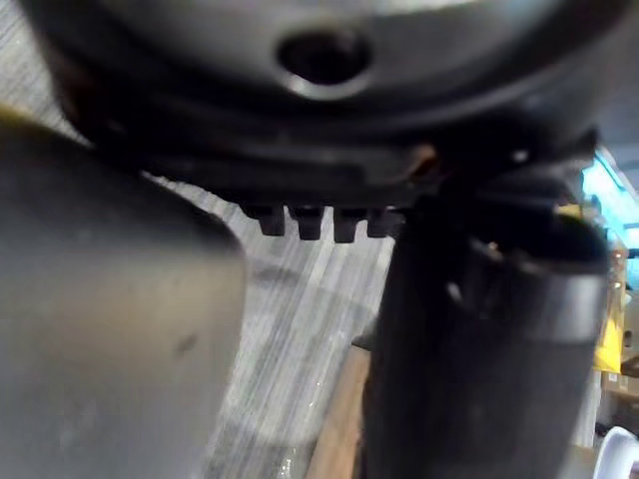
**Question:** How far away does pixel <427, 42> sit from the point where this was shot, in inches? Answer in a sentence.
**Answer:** Pixel <427, 42> is at a depth of 1.6 inches.

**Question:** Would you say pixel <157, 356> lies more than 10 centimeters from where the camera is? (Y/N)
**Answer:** N

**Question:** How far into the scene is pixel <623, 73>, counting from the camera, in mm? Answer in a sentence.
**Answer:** Measured from the camera, pixel <623, 73> is 43 millimeters away.

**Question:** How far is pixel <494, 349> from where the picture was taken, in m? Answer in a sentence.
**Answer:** Relative to the camera, pixel <494, 349> sits at a depth of 0.043 meters.

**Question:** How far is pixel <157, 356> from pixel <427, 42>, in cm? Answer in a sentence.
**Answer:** Measured in 3D, the distance from pixel <157, 356> to pixel <427, 42> is 7.2 centimeters.

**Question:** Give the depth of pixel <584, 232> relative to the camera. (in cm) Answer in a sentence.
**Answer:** The estimated depth of pixel <584, 232> from the camera is 4.4 centimeters.

